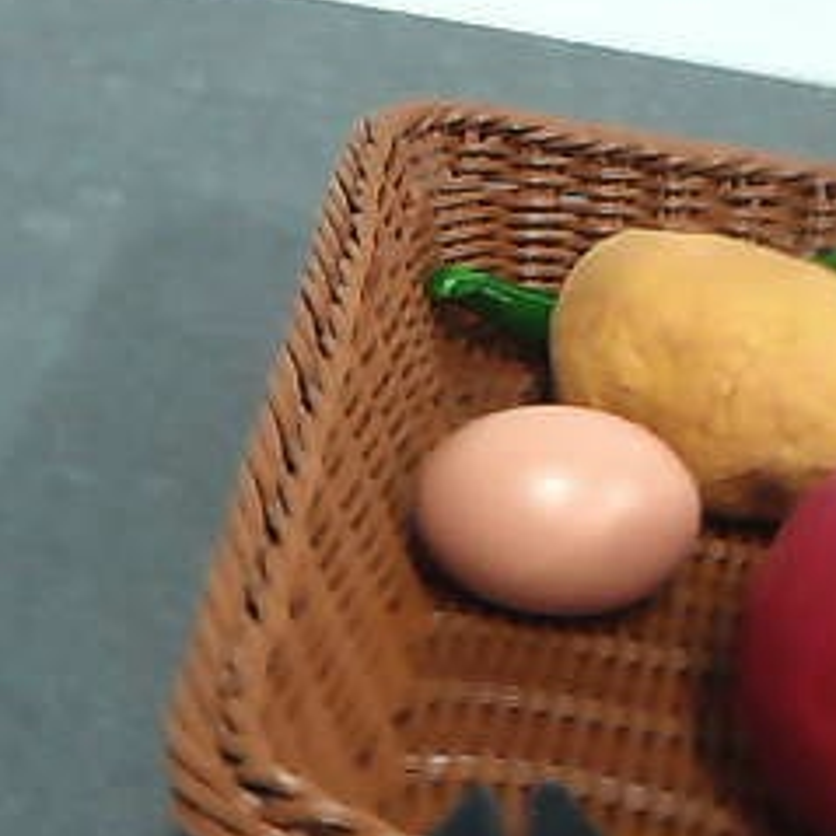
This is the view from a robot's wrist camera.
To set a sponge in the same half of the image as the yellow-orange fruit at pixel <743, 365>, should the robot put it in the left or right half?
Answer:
right
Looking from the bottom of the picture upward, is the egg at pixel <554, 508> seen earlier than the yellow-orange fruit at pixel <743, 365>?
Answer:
yes
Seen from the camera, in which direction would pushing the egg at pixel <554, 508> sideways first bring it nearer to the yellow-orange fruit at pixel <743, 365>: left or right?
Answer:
right
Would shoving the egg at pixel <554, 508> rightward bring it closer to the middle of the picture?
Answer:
no
